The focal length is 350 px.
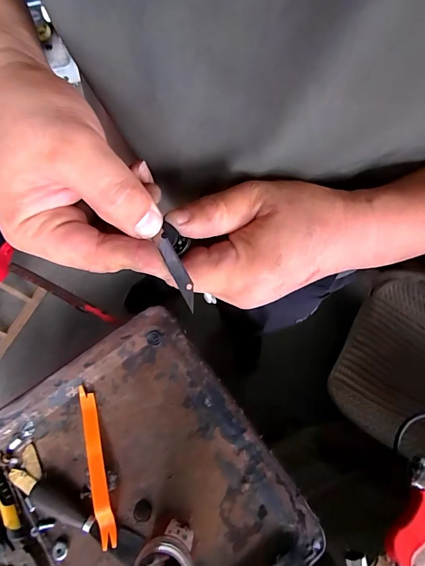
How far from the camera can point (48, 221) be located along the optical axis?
0.611 feet

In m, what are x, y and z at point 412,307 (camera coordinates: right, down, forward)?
(0.595, 0.074, 1.072)

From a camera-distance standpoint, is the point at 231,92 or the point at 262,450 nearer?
the point at 231,92

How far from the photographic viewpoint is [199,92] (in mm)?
203

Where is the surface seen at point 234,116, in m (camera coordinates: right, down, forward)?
(0.012, -0.095, 0.204)

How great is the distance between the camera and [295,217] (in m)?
0.209

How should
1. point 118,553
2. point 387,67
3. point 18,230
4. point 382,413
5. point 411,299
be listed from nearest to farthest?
point 387,67, point 18,230, point 118,553, point 382,413, point 411,299

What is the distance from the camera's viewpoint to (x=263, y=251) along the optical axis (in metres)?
0.207

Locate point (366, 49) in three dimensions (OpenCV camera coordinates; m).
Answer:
(0.064, -0.097, 0.151)

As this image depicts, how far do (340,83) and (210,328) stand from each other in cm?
108.8

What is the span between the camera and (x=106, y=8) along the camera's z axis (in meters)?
0.178

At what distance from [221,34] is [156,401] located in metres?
0.442

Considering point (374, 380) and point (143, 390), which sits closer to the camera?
point (143, 390)

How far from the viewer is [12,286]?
126.2 centimetres

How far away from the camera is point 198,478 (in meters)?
0.461

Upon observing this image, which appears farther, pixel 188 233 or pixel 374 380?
pixel 374 380

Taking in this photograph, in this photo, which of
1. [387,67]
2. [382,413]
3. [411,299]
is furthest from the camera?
[411,299]

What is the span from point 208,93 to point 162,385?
0.399m

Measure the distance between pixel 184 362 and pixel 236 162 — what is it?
33.5 cm

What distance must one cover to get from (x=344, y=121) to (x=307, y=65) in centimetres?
3.9

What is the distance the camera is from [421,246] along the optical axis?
0.229 m

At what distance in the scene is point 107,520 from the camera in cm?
43.7

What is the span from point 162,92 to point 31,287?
1.281 meters
